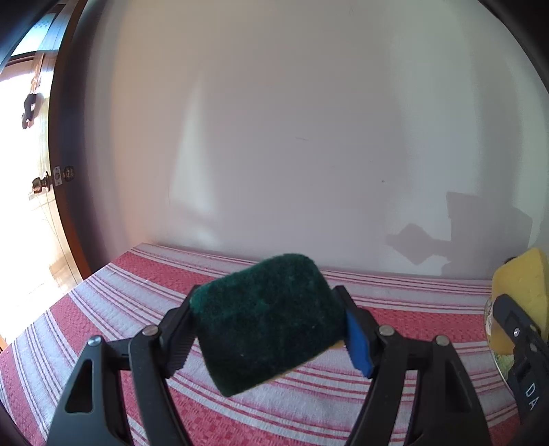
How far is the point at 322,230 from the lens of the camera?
0.906 feet

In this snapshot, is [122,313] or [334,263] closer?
[122,313]

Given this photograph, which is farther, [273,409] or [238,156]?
[238,156]

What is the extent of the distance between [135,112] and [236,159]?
24.9cm

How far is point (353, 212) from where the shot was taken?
0.832 ft

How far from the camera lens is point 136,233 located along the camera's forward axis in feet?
1.307

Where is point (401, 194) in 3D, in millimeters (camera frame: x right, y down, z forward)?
(167, -56, 224)

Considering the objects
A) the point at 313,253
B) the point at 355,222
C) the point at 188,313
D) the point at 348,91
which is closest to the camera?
the point at 188,313

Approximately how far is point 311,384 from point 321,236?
19.2cm

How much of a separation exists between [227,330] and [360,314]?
2.41 inches

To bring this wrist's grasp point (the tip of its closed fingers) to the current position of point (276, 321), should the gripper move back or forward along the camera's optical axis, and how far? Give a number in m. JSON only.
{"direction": "back", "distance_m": 0.042}

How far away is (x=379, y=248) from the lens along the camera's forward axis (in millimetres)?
260

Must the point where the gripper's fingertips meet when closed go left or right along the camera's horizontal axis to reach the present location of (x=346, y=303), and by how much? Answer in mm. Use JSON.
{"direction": "right", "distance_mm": 38}

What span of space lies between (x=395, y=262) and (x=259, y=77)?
1.036 ft

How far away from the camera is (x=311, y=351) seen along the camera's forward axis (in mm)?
84

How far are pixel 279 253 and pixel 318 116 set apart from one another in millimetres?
197

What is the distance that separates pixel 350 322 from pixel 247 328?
0.154ft

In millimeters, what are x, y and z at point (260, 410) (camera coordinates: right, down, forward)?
(-6, 122, 114)

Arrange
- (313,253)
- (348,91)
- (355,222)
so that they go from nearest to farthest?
(348,91) < (355,222) < (313,253)

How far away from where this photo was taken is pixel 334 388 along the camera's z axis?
126mm

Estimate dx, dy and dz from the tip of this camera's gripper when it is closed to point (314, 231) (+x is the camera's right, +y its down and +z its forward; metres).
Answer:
(0.061, -0.045, 0.150)

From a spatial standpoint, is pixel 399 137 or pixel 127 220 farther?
pixel 127 220

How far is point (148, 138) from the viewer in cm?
29.9

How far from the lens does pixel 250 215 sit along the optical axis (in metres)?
0.299

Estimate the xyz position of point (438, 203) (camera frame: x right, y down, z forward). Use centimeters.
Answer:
(22.3, -4.7, 20.8)

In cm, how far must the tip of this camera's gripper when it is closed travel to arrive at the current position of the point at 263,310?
4.0

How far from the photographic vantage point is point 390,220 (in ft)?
0.790
